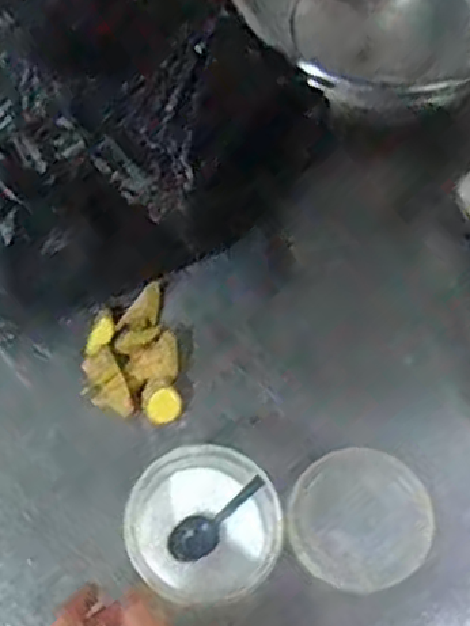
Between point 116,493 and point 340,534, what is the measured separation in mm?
181

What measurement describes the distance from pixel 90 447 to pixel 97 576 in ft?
0.339

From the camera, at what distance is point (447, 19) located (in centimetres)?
80.7

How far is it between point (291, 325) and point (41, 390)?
215 millimetres

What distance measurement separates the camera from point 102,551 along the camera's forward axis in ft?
2.078

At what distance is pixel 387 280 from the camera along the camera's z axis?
2.329ft

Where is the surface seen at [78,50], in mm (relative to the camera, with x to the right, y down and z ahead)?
(-127, -209, 682)

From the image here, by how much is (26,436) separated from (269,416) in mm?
200

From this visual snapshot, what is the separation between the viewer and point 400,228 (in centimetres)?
70.4

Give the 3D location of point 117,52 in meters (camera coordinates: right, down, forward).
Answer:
(-0.095, -0.208, 0.686)

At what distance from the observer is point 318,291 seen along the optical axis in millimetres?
708

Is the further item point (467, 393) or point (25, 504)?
point (467, 393)

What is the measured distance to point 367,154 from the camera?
683mm

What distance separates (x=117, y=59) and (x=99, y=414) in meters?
0.286

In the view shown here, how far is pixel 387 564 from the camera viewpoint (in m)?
0.640

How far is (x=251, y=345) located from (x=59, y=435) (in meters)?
0.176

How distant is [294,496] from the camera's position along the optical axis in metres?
0.647

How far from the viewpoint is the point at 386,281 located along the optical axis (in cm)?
71.0

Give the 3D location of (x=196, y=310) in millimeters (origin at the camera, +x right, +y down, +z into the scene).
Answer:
(-32, -2, 693)

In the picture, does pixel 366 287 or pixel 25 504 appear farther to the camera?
pixel 366 287

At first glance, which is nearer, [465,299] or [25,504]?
[25,504]
